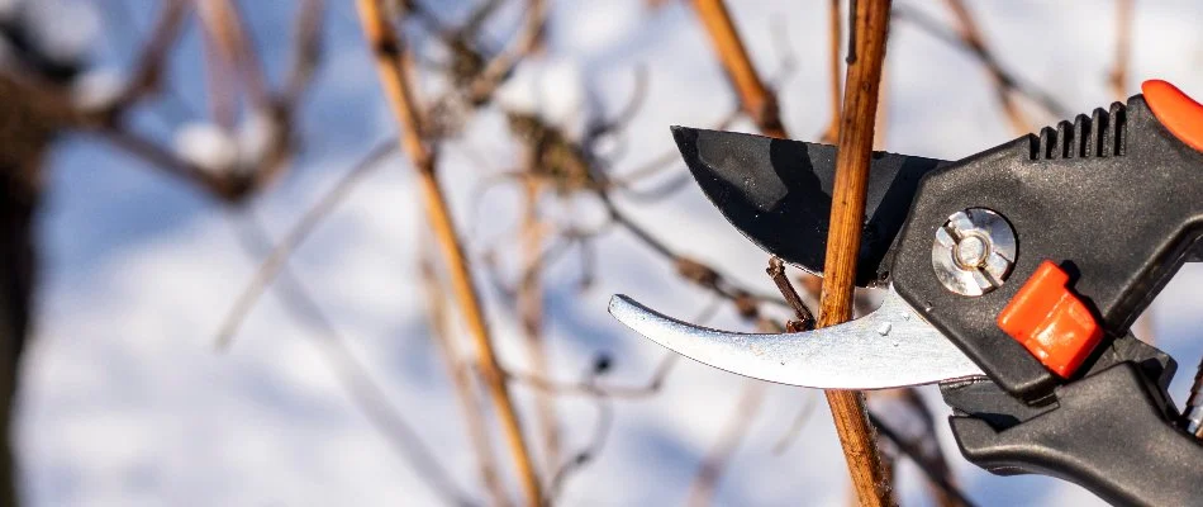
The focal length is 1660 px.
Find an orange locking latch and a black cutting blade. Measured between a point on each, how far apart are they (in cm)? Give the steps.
Orange locking latch: pixel (1051, 321), depth ~ 27.4 cm
Black cutting blade: pixel (799, 193), depth ~ 29.4 cm
Offset in the image plane ~ 4.5 cm
Depth offset = 29.4 - 27.4 = 2.0 cm
Total distance = sqrt(offset in the image plane**2 + depth offset**2) = sqrt(4.5**2 + 2.0**2) = 4.9 cm
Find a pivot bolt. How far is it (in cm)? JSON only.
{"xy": [974, 251], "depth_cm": 28.4}
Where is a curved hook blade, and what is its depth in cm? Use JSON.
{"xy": [817, 351], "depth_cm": 27.4}
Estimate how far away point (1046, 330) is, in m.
0.274
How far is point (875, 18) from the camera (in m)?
0.232
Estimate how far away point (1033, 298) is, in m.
0.276
